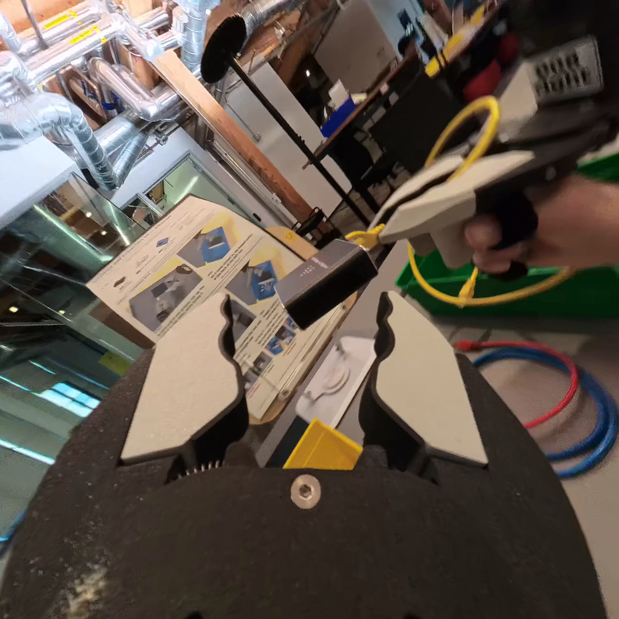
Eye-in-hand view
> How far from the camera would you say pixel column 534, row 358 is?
approximately 0.334 m
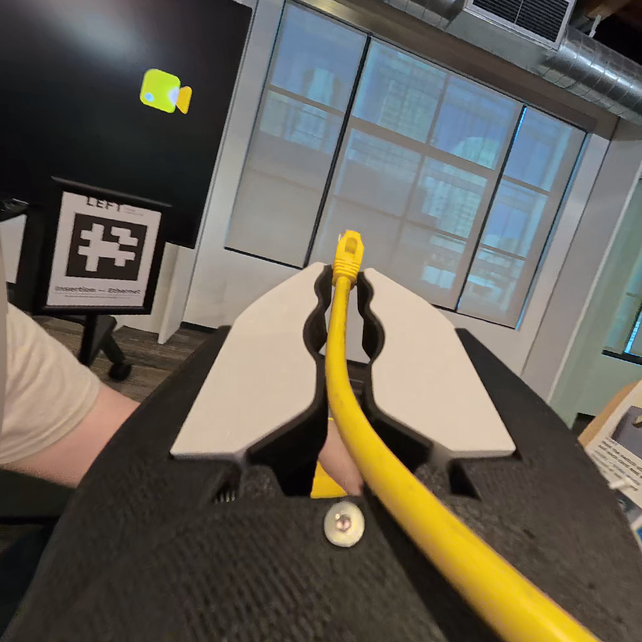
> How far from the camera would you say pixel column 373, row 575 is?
approximately 0.048 m
